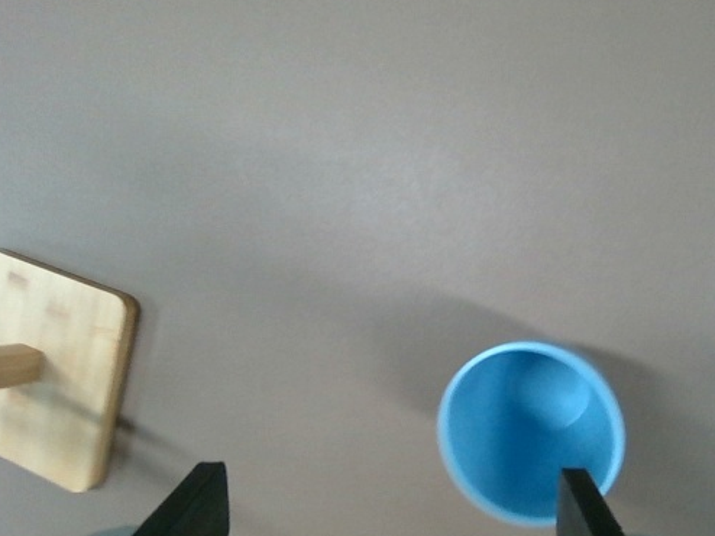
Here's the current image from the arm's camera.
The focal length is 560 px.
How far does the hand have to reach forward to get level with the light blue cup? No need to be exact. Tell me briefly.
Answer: Estimated 0.18m.
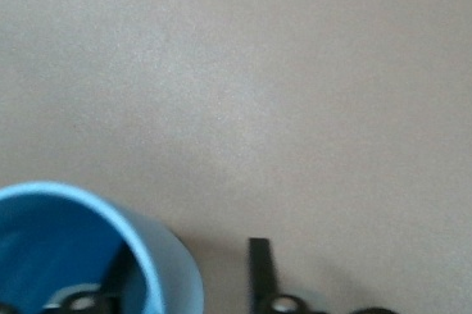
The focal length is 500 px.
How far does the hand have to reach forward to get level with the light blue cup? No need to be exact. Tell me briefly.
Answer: Estimated 0.01m.
